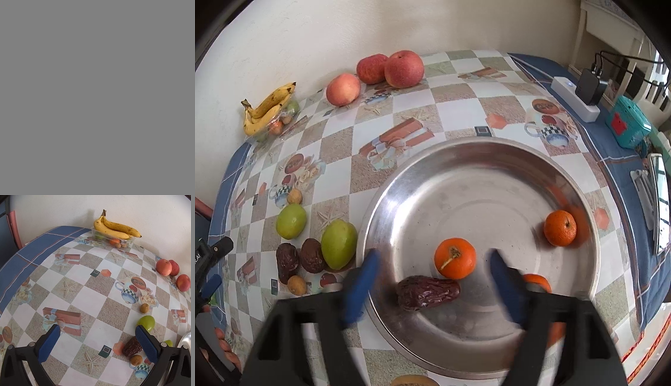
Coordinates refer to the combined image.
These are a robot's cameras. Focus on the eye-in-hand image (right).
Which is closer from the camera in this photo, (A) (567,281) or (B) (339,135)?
(A) (567,281)

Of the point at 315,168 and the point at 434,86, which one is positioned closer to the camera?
the point at 315,168

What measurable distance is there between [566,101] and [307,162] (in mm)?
483

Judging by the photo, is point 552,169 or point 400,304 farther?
point 552,169

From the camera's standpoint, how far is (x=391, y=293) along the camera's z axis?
148 mm

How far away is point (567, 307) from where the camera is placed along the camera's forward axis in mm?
56

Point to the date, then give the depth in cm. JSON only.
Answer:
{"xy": [428, 292], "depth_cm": 13.2}

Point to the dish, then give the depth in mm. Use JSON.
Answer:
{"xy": [481, 155], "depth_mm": 184}

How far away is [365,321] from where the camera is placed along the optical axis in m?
0.148

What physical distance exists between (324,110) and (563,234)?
0.458 meters

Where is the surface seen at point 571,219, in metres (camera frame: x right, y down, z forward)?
(0.133, 0.015, 0.136)

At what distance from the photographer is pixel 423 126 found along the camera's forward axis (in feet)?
0.752

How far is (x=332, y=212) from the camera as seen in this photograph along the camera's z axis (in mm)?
202

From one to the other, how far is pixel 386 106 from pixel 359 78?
0.138m

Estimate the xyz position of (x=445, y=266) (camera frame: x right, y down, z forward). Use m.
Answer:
(0.010, 0.049, 0.137)

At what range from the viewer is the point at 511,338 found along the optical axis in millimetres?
124

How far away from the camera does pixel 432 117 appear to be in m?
0.234

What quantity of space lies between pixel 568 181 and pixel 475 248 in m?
0.120

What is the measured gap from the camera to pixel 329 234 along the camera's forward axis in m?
0.156
